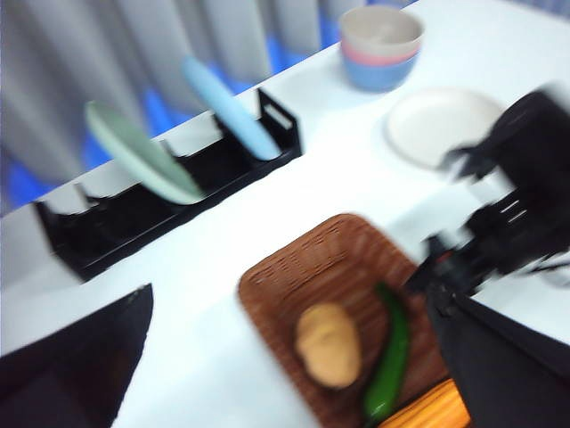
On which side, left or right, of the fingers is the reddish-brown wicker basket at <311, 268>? Right.
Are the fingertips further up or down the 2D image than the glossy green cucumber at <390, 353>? Up.
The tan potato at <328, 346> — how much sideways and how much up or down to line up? Right: 0.038m / down: 0.204m.
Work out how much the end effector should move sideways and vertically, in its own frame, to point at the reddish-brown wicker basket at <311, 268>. Right: 0.026m / down: 0.185m.
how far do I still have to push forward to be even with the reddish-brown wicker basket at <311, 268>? Approx. 0.366m.
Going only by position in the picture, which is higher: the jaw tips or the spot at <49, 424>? The jaw tips.
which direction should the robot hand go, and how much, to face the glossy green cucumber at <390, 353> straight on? Right: 0.108m / down: 0.227m.
